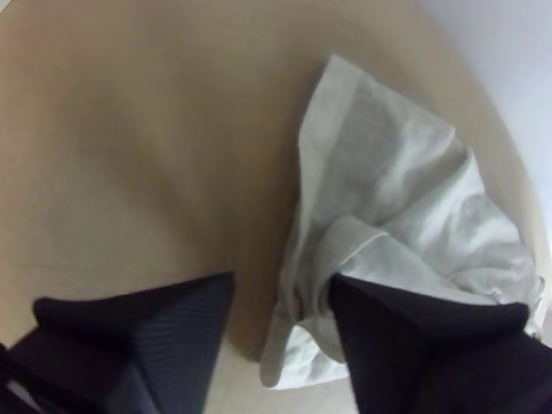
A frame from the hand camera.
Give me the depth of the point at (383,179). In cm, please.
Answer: 13.0
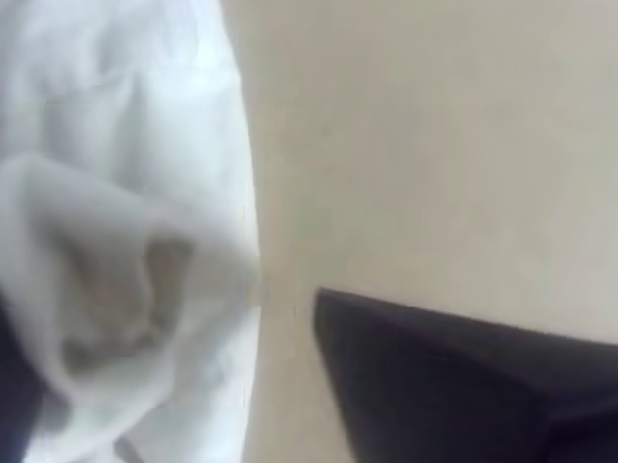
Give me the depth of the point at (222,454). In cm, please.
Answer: 11.0
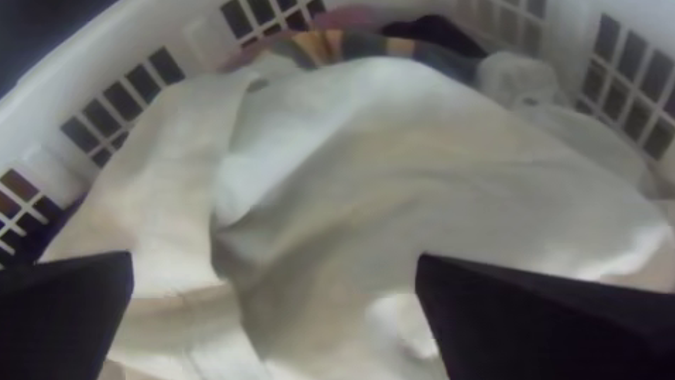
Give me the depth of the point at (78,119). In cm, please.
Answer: 31.5
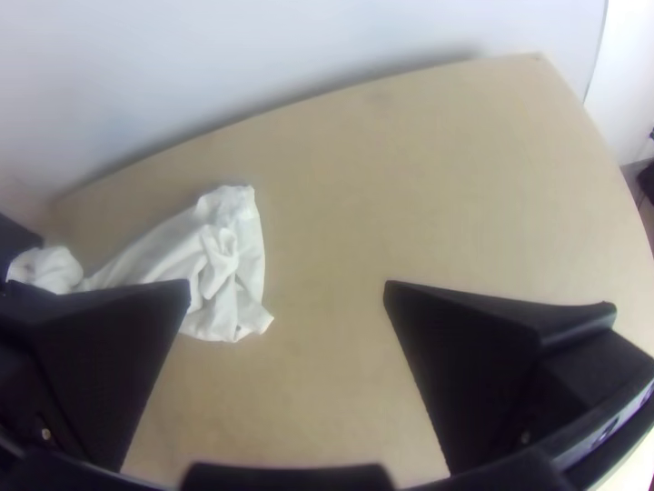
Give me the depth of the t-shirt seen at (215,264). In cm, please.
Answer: 37.1
